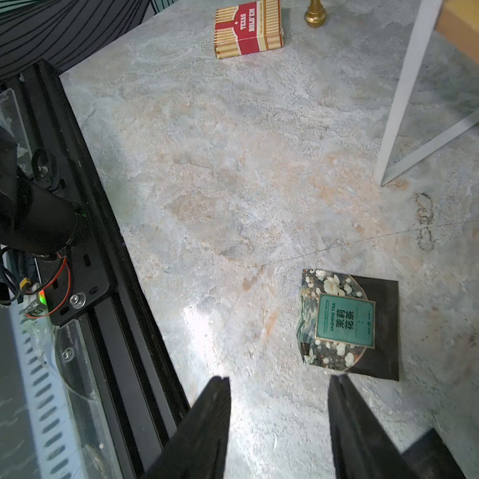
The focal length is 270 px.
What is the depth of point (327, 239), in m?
0.264
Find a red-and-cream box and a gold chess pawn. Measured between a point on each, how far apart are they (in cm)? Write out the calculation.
Red-and-cream box: pixel (247, 28), depth ≈ 34.3 cm
Gold chess pawn: pixel (313, 17), depth ≈ 34.2 cm
Gap in the image plane ≈ 8.5 cm
Depth gap = 34.3 − 34.2 = 0.1 cm
Total distance = √(gap in the image plane² + depth gap²) = √(8.5² + 0.1²) = 8.5 cm
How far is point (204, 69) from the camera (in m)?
0.357
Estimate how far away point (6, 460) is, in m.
0.246
